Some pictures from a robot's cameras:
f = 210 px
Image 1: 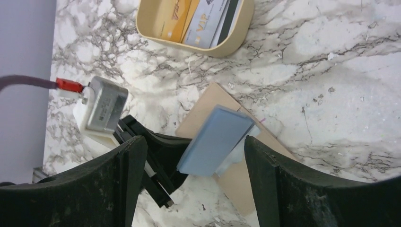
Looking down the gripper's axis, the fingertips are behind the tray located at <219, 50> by 148 millimetres.
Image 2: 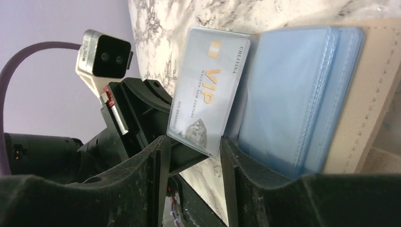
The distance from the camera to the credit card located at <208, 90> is 150 millimetres.
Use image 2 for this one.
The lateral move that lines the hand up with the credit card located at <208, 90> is 10 millimetres right.
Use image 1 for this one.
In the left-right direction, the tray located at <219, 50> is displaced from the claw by 27 millimetres right.
